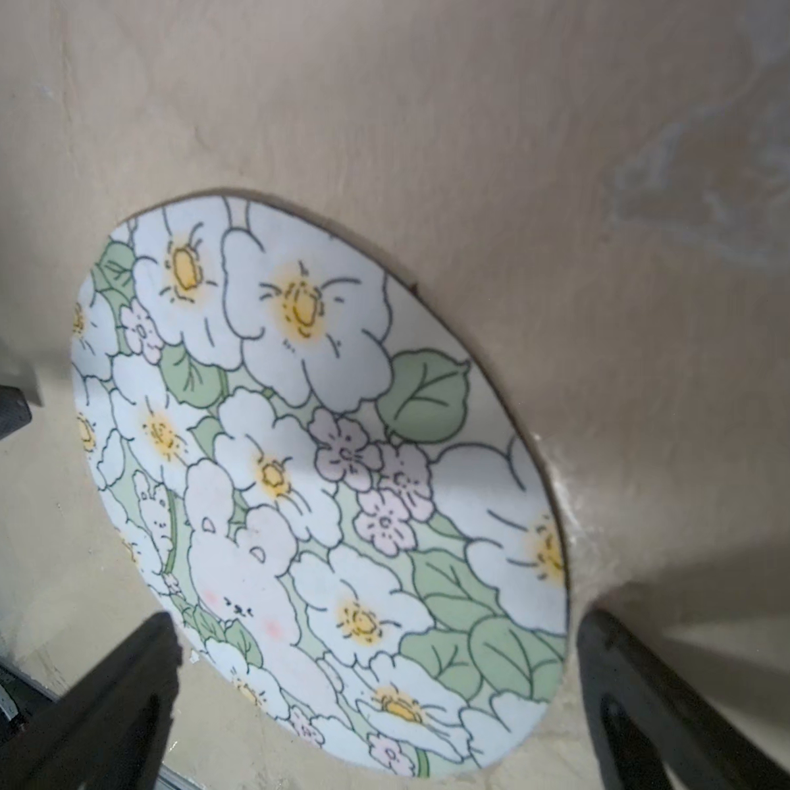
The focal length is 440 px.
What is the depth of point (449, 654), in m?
0.116
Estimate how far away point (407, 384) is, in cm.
9.4
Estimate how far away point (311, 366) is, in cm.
10.5
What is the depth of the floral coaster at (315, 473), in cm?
11.2
